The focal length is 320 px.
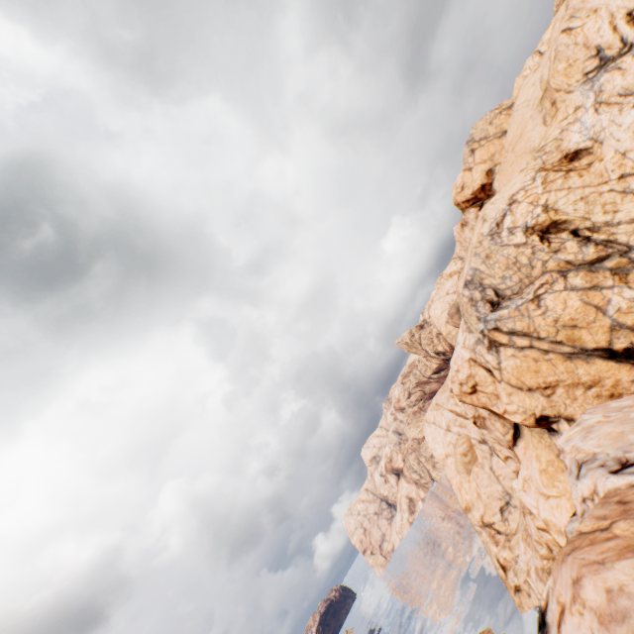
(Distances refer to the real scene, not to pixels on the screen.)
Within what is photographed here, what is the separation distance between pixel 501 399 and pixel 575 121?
22866mm

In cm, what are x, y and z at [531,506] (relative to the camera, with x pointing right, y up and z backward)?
(1900, -1680, -2808)

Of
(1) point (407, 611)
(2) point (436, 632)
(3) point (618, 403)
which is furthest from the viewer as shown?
(1) point (407, 611)

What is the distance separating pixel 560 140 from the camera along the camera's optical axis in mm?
24859

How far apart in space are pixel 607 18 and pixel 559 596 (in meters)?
33.4

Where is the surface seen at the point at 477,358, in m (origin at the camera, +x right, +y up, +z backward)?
(14.39, -3.67, -28.33)

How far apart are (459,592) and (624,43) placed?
249 ft

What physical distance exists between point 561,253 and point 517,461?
22550mm

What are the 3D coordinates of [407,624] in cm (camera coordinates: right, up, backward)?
(2071, -7029, -7244)

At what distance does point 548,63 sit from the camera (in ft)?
85.4

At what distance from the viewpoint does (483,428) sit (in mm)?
34281

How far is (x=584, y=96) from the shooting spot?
24.0 meters

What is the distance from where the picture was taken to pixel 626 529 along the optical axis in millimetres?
7371

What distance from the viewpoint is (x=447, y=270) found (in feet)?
181

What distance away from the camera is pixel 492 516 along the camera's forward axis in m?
44.8

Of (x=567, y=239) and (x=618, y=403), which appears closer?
(x=618, y=403)

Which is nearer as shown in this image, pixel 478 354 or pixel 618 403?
pixel 618 403

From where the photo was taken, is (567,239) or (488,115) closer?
(567,239)

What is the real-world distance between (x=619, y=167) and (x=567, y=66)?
32.0 feet

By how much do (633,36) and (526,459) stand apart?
109 feet

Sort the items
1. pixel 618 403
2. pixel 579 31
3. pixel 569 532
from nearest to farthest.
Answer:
pixel 569 532, pixel 618 403, pixel 579 31

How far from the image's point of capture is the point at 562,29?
24016mm

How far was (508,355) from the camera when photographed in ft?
83.5
